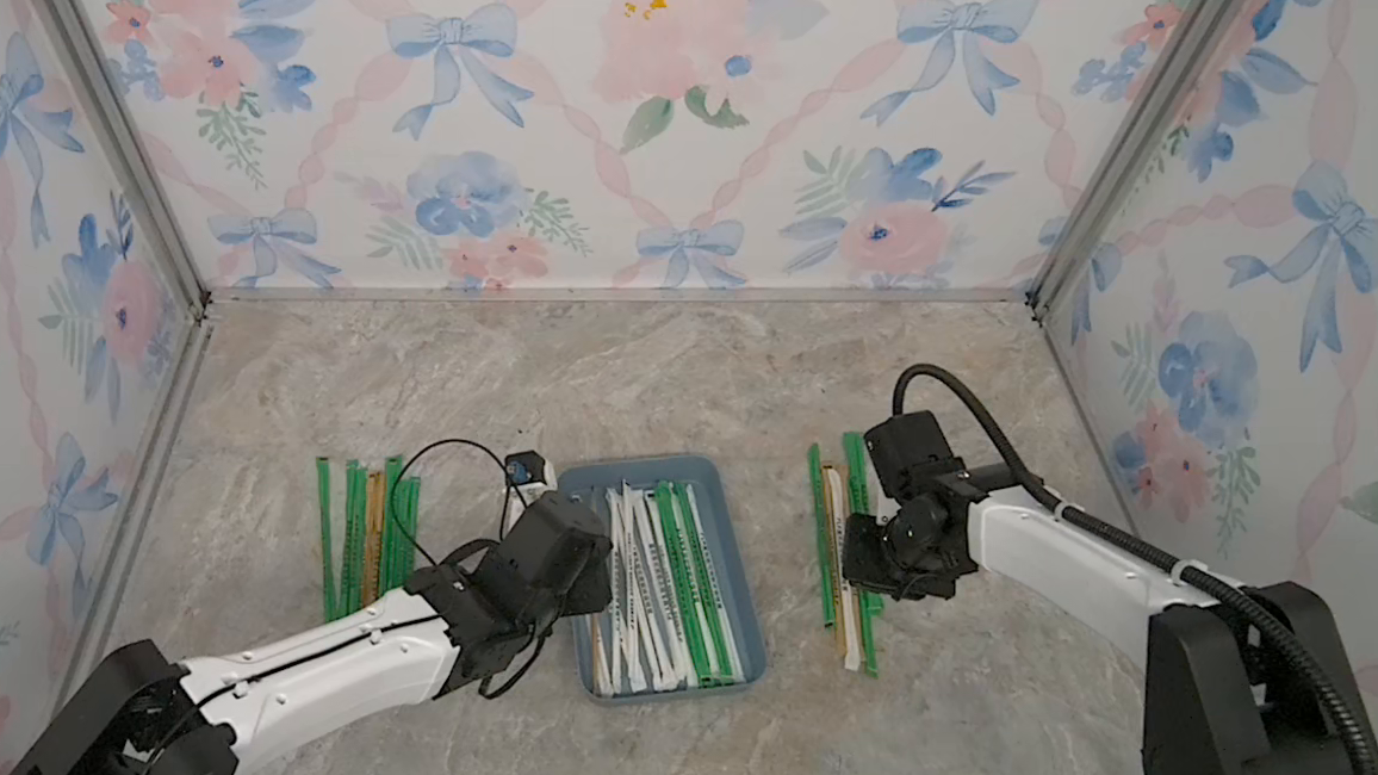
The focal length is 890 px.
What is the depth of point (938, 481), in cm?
68.7
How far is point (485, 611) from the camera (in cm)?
64.1
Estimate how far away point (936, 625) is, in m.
0.939
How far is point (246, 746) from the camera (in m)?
0.454
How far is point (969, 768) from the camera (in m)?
0.848
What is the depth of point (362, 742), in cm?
86.0
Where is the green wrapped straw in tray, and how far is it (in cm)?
(676, 515), 100.5 cm
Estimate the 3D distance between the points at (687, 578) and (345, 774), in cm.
39.1
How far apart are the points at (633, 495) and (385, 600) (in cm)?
47.5
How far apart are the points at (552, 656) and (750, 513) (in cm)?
28.3
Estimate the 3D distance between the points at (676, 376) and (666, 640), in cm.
36.6
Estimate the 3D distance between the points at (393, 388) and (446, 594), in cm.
55.0
